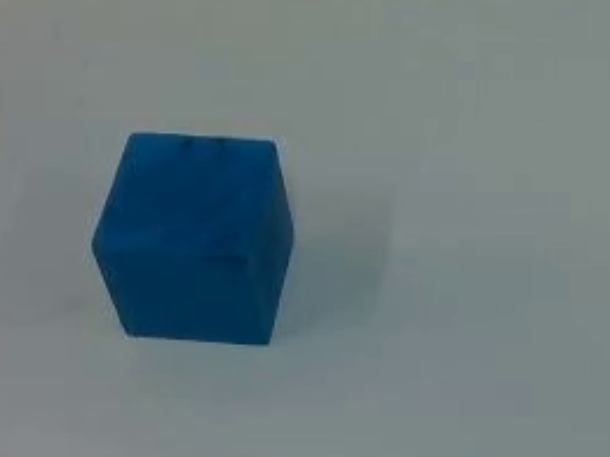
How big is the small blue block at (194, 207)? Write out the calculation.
True size ≈ 6.6 cm
Edges: (185, 337), (200, 136)
Apparent size = √((200 − 185)² + (337 − 136)²) = 202 px
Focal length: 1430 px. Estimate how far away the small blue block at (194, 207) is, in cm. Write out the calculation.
Depth = focal length × true size ÷ apparent size = 1430 × 6.6 ÷ 202 = 46.7 cm
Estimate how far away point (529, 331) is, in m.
0.47
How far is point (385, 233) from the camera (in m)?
0.50
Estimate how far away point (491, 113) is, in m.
0.54
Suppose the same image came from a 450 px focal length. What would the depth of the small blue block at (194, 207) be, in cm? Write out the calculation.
Depth = focal length × true size ÷ apparent size = 450 × 6.6 ÷ 202 = 14.7 cm
